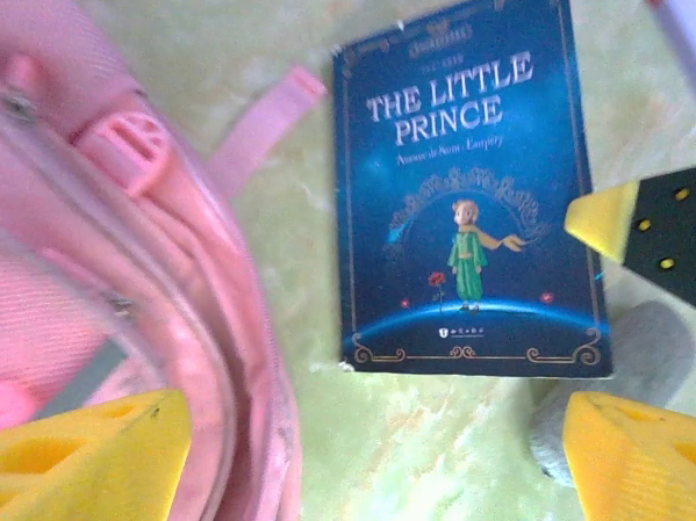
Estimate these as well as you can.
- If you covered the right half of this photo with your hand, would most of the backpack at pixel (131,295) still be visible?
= yes
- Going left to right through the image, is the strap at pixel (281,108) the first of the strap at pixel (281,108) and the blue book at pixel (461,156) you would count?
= yes
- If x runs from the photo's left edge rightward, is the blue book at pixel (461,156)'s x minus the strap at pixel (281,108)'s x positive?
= yes
